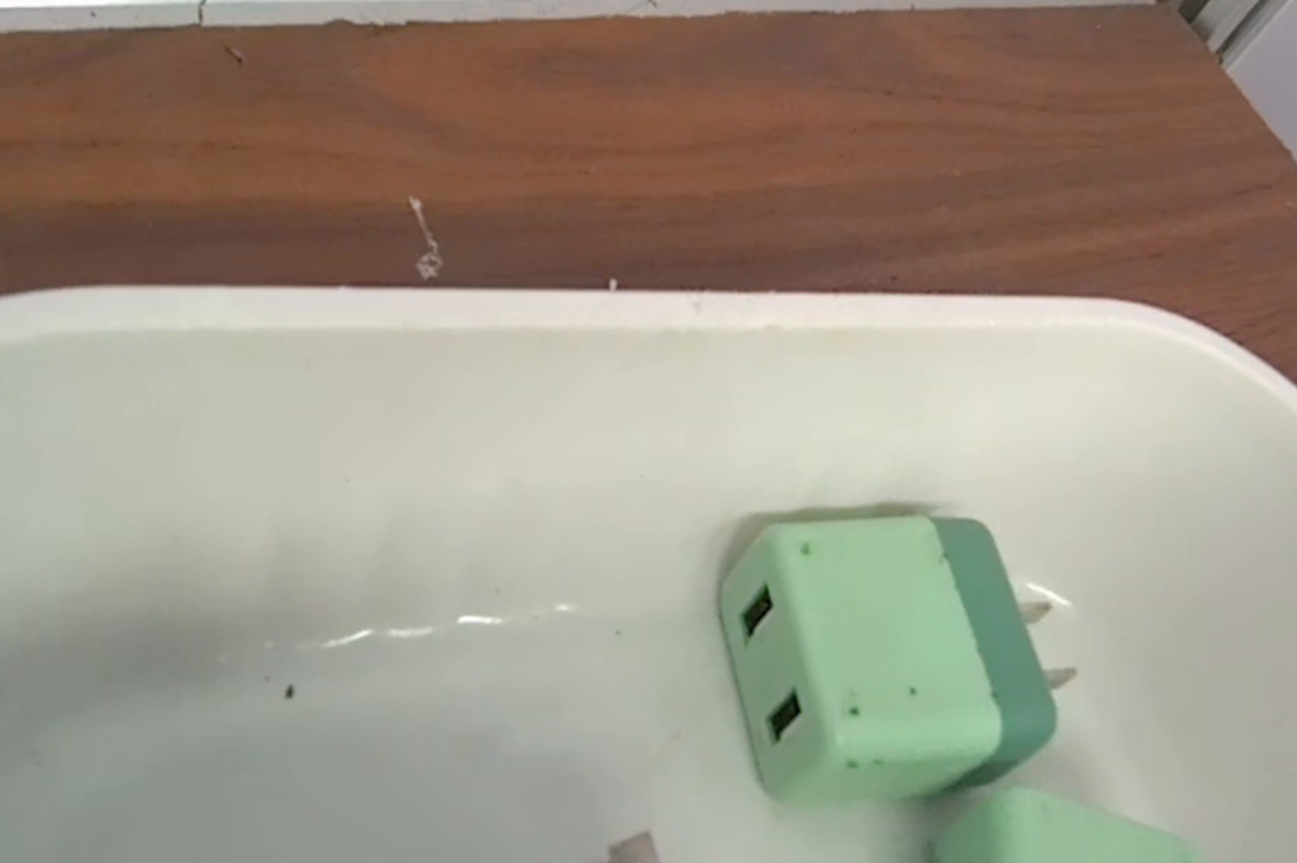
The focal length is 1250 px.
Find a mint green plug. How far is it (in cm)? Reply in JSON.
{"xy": [882, 654], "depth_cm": 19.7}
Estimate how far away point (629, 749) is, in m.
0.200
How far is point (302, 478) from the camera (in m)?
0.162
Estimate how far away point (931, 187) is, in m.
0.326
